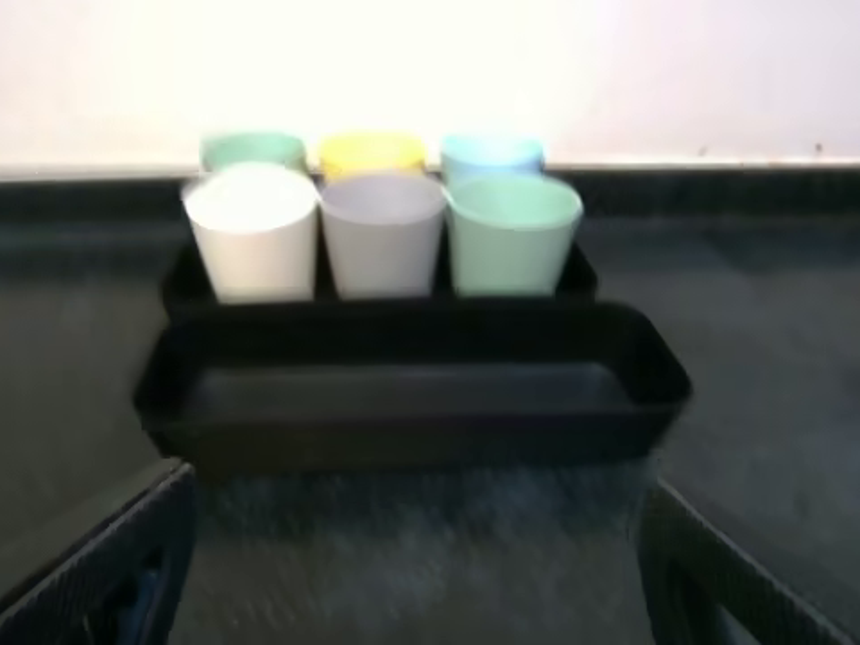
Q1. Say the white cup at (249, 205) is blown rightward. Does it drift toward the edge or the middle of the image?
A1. The middle.

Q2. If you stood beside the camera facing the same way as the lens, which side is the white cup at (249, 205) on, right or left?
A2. Left.

